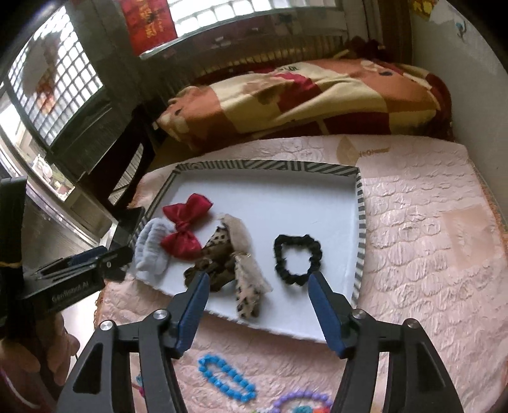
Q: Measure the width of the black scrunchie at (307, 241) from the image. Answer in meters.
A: 0.052 meters
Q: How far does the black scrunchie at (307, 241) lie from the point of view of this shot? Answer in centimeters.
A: 23.0 centimeters
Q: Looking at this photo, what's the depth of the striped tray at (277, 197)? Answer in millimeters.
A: 287 millimeters
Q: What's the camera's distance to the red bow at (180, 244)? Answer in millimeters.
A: 269 millimeters
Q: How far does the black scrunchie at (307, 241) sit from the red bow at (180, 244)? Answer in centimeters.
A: 17.6 centimeters
